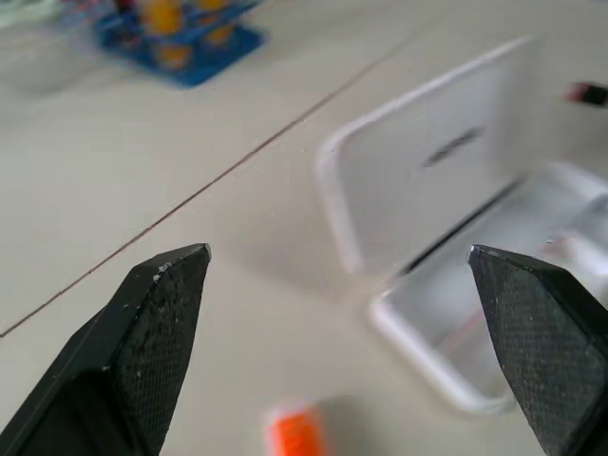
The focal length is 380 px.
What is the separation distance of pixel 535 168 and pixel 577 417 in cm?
28.8

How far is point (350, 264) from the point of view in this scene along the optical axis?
0.216 meters

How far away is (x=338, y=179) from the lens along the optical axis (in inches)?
7.55

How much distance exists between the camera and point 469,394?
0.192 metres

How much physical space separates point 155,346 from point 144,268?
0.016 meters

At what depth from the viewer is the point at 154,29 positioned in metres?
0.337

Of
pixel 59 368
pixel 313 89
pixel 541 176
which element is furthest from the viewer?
pixel 313 89

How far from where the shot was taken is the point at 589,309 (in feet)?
0.213

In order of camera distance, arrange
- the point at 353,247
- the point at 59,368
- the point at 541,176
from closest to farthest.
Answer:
the point at 59,368, the point at 353,247, the point at 541,176

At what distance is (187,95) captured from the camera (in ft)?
1.203

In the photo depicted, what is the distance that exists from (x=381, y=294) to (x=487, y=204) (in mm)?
115

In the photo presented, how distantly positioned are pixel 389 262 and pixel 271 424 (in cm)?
11.4

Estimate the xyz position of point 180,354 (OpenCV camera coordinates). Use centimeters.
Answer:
(-2.6, 2.6, 7.8)

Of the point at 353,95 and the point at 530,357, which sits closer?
the point at 530,357

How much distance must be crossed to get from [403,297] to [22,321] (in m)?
0.228

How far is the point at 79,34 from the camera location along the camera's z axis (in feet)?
1.255

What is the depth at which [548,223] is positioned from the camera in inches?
10.40

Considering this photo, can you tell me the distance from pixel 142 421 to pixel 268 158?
0.263m

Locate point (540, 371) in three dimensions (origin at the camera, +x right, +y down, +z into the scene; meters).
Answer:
(0.045, 0.028, 0.072)

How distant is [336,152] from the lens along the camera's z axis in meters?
0.187

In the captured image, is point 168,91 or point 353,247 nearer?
point 353,247

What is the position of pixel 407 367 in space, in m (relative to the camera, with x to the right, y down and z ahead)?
(0.056, 0.075, 0.203)
